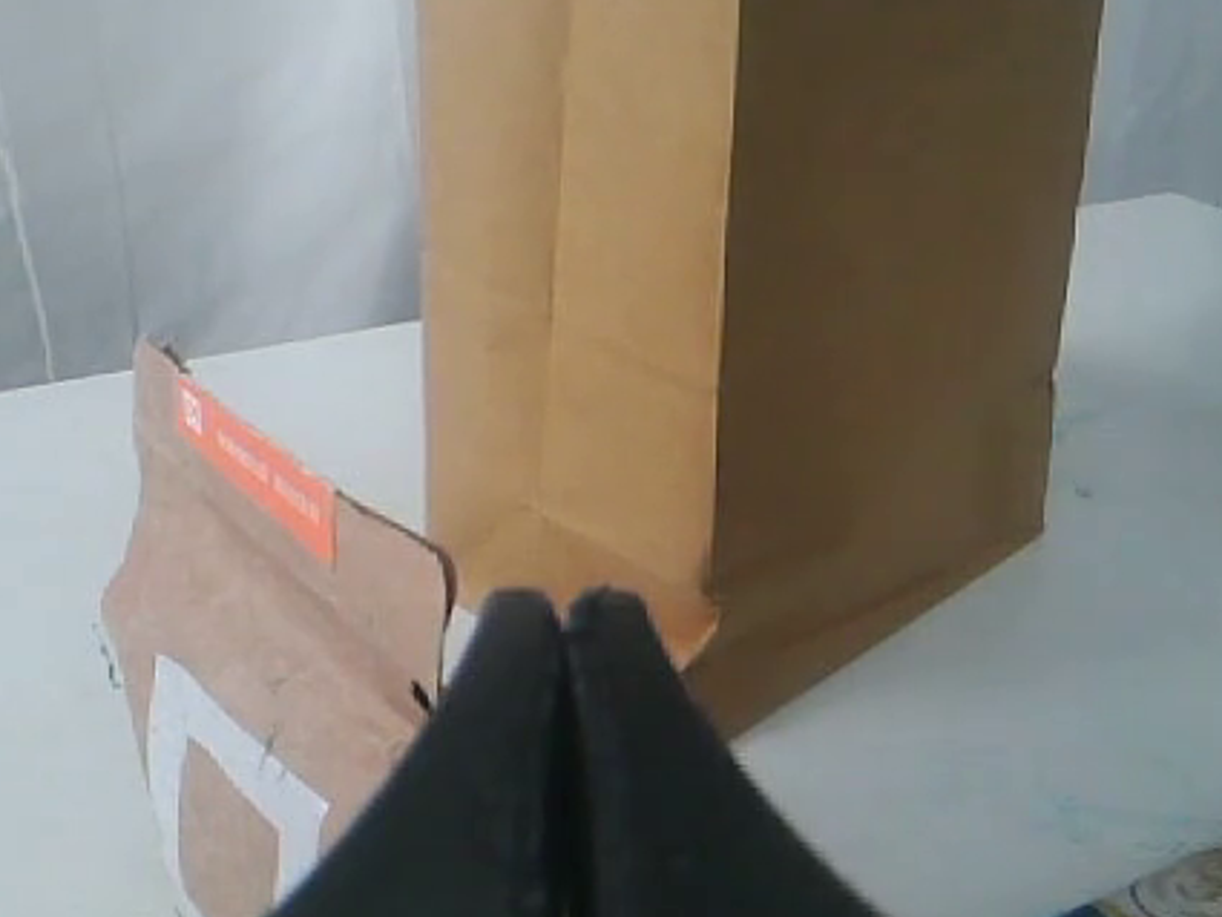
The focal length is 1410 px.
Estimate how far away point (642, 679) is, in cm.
9.8
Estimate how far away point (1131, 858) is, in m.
0.401
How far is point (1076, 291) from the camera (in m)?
0.849
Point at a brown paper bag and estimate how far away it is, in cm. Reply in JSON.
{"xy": [754, 148], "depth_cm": 35.5}
